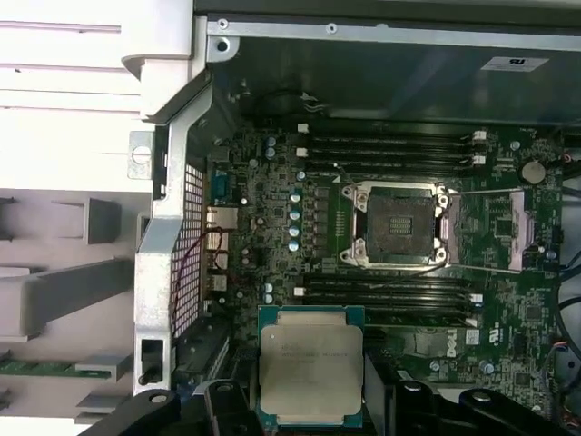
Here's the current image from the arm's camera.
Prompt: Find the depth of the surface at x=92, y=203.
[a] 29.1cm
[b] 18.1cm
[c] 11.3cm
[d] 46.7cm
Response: a

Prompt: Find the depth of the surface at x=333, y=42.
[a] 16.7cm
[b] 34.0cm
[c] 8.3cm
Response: a

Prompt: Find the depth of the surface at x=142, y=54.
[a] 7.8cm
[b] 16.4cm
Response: b

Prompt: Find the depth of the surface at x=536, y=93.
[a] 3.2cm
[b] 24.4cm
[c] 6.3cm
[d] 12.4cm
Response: b

